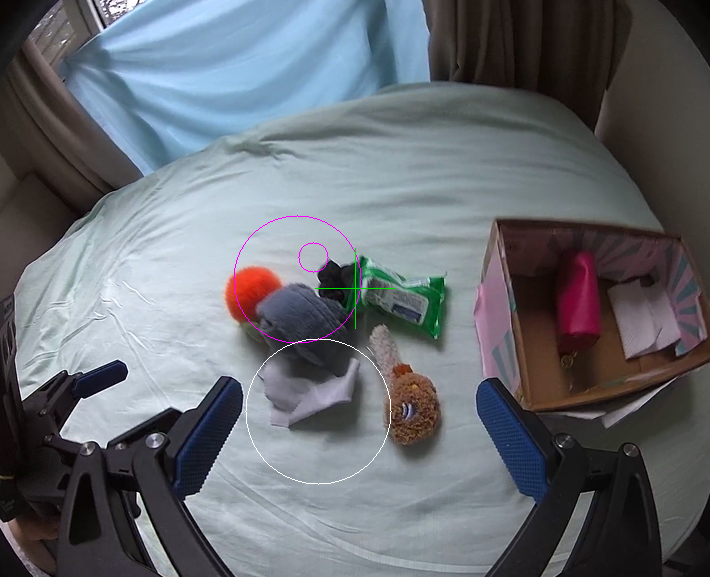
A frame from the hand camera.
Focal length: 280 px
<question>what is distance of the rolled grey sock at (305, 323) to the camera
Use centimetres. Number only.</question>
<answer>26.2</answer>
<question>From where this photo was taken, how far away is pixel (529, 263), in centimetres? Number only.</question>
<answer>26.8</answer>
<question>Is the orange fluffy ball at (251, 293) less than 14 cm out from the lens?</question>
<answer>No</answer>
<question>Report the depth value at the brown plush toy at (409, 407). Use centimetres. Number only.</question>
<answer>23.3</answer>
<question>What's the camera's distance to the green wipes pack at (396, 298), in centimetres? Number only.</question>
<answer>28.9</answer>
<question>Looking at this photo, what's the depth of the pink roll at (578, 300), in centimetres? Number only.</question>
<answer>20.9</answer>
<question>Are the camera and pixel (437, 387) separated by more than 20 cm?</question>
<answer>Yes</answer>
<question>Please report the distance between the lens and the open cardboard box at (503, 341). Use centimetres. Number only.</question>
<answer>20.9</answer>
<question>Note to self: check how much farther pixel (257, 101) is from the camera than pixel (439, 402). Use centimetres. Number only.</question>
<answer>49.7</answer>
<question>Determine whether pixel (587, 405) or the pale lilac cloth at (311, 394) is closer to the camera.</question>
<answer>pixel (587, 405)</answer>
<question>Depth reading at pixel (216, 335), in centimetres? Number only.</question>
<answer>35.4</answer>
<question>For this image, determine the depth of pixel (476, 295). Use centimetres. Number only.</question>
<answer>30.9</answer>
